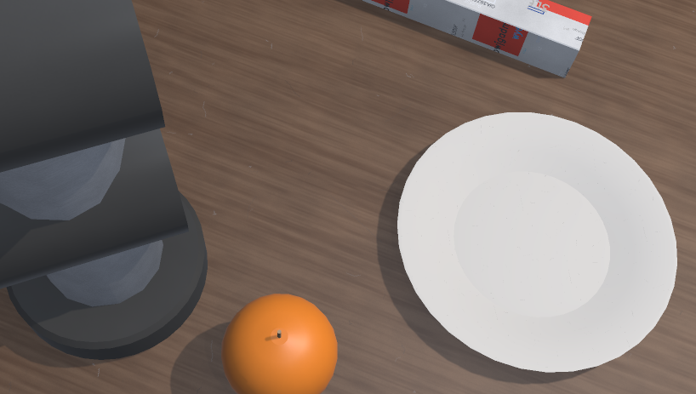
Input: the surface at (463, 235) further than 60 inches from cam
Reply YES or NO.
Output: NO
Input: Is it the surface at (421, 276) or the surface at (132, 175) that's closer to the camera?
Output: surface at (132, 175)
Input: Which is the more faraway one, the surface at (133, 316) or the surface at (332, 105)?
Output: surface at (332, 105)
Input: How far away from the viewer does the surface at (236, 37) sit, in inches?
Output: 29.7
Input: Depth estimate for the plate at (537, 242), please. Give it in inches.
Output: 26.9
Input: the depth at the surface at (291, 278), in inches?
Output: 26.0
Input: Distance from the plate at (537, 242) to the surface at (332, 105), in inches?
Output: 8.1
